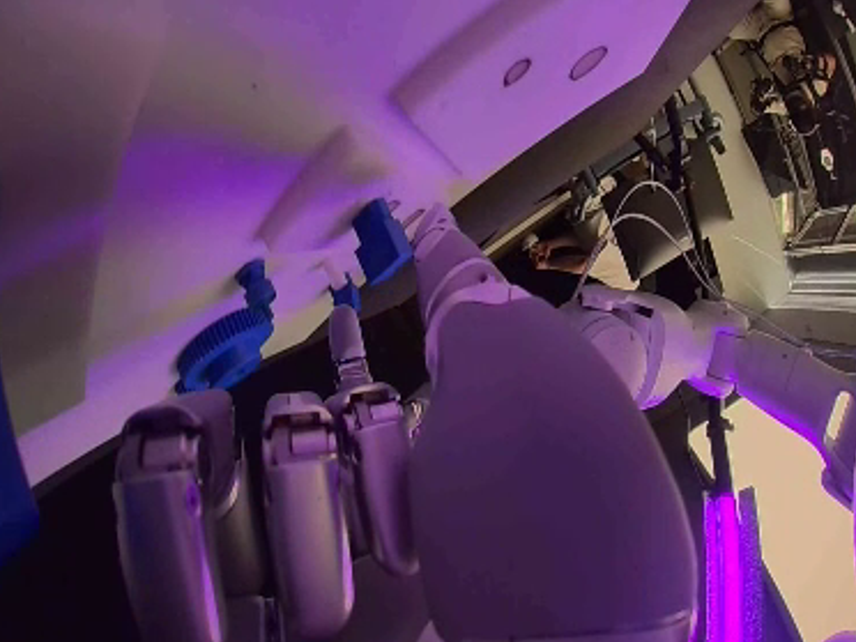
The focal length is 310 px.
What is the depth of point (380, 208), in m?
0.135
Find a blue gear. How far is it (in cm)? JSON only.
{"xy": [222, 346], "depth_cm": 14.3}
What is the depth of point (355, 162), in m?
0.104
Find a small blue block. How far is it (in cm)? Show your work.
Location: (380, 240)
Edges: (367, 205), (393, 276)
Span in the image = √((393 − 367)² + (276 − 205)²) = 76 px
True span ≈ 3.1 cm
Depth = focal length × true span / span in the image = 310 × 3.1 / 76 = 12.6 cm
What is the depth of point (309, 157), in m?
0.091
